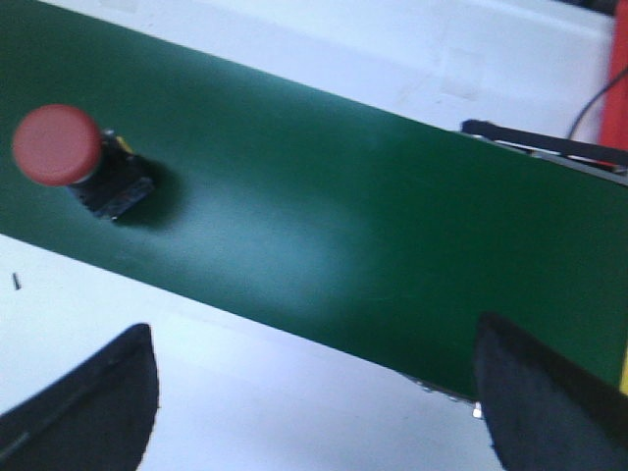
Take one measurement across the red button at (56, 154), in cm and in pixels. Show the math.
Real size ≈ 3.5 cm
Endpoints: (56, 104), (56, 185)
Apparent size = 185 − 104 = 81 px
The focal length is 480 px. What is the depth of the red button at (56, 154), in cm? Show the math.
Distance = focal length × real size ÷ apparent size = 480 × 3.5 ÷ 81 = 20.7 cm
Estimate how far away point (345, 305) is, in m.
0.28
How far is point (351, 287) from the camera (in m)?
0.28
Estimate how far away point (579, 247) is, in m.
0.29
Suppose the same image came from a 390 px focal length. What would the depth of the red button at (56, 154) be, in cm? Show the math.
Distance = focal length × real size ÷ apparent size = 390 × 3.5 ÷ 81 = 16.9 cm
